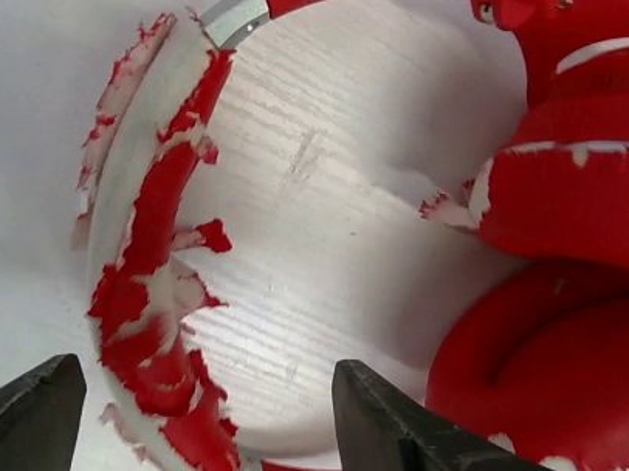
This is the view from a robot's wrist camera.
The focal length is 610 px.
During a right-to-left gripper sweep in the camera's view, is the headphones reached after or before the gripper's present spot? Before.
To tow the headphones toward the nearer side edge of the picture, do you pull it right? Yes.
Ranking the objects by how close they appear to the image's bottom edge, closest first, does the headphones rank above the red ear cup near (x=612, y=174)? Yes.
